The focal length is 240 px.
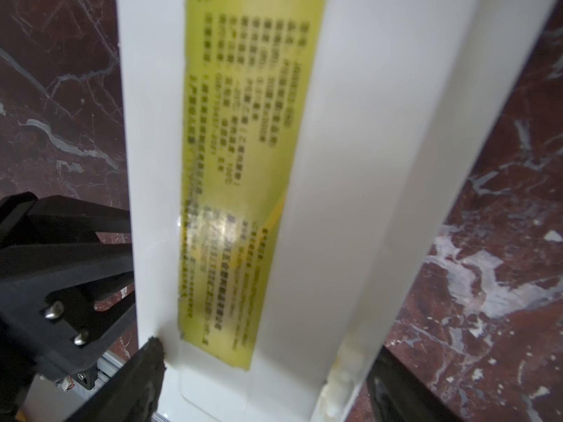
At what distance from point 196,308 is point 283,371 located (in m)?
0.04

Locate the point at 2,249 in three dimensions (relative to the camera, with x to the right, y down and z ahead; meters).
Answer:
(-0.114, 0.015, 0.087)

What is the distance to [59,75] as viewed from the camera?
178 millimetres

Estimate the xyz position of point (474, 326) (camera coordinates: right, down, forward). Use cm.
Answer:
(11.1, 6.3, 14.8)

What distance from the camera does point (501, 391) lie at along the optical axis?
15.5cm

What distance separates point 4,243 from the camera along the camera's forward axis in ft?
0.30

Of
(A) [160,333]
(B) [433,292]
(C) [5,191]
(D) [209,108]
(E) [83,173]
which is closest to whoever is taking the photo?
(D) [209,108]

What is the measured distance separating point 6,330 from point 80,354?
0.03 metres

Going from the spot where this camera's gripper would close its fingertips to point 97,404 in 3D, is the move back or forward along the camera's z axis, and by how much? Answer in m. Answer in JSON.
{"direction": "back", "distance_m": 0.036}

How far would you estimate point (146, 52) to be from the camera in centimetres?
5.6

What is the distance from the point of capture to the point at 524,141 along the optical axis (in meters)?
0.12

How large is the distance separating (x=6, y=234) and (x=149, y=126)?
0.10m

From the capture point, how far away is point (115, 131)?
17.9cm

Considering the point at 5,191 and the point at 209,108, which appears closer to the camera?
the point at 209,108

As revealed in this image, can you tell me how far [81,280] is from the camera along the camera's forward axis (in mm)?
96

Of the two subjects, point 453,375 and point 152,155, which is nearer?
point 152,155

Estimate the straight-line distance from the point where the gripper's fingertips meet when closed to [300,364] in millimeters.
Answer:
24

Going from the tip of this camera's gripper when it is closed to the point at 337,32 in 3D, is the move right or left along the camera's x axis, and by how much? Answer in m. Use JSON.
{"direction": "right", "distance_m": 0.019}

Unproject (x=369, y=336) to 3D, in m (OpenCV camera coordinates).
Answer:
(0.025, 0.034, 0.070)

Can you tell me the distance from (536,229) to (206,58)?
16.3 cm

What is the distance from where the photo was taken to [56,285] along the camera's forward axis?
0.09m

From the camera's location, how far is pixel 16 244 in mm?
99

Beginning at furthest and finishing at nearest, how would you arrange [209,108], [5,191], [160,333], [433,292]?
[5,191], [433,292], [160,333], [209,108]

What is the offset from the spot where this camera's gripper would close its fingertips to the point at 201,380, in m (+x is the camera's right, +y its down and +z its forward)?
(-0.023, 0.009, -0.008)

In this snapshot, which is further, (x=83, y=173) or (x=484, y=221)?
(x=83, y=173)

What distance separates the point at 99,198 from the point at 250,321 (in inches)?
8.26

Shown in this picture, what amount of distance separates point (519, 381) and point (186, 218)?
20.6 centimetres
